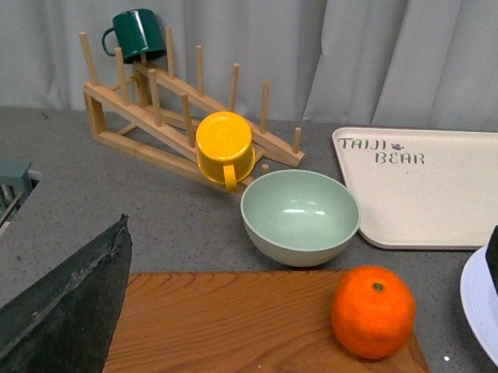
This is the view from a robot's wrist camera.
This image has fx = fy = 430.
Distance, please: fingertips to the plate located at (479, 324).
376 mm
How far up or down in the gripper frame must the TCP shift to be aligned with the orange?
down: 216 mm
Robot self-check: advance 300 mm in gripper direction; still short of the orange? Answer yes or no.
no
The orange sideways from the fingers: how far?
right: 80 mm
